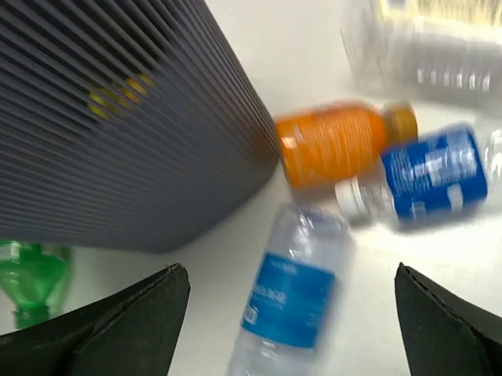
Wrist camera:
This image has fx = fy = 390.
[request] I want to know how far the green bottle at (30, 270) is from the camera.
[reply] About 39.0 centimeters.
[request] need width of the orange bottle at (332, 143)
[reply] The orange bottle at (332, 143): about 5.9 centimeters.
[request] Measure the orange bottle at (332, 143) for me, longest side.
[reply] Best guess, 11.7 centimeters.
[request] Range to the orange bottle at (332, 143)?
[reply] The depth is 30.5 centimeters.
